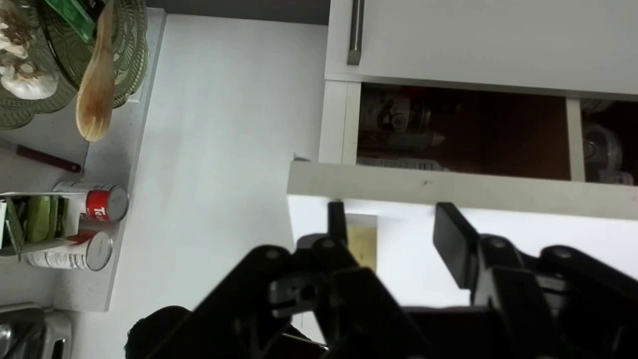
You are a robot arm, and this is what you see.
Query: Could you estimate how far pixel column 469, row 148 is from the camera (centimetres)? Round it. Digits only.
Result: 75
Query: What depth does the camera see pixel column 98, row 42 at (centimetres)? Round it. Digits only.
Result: 42
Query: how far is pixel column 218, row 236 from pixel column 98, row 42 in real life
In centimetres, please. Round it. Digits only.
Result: 43
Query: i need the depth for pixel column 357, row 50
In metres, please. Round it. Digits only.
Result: 0.45
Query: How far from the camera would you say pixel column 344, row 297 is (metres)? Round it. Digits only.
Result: 0.09
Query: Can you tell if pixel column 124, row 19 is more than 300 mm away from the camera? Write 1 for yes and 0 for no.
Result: 1
